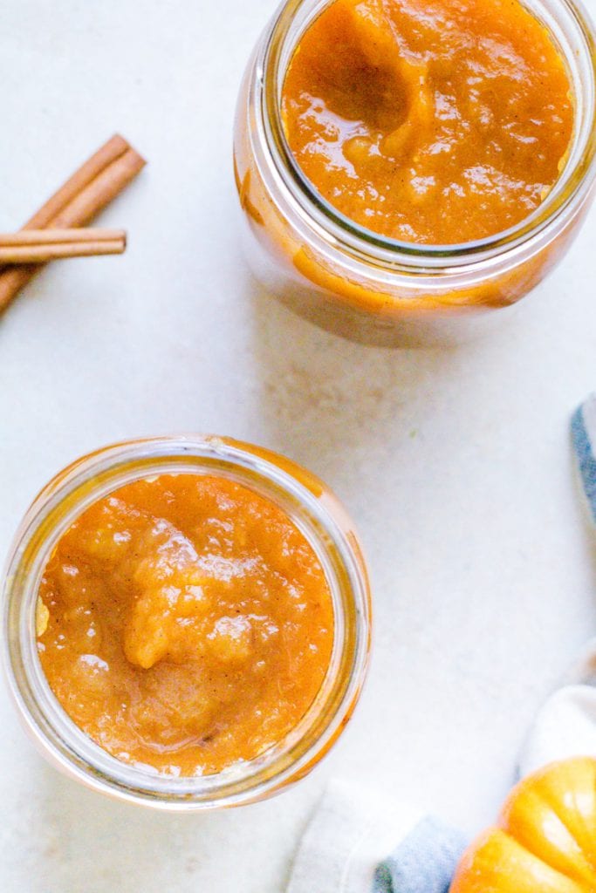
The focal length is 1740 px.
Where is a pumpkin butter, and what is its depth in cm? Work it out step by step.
Position in the image: (185, 623)
Opposite edges: (123, 487), (247, 757)
Apparent size = sqrt((247 - 123)**2 + (757 - 487)**2) = 297 px
True size ~ 6.2 cm
Distance from the camera = focal length * true size / apparent size = 1740 * 6.2 / 297 = 36.3 cm
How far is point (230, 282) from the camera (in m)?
0.42
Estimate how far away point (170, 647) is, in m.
0.36
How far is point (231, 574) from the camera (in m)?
0.36
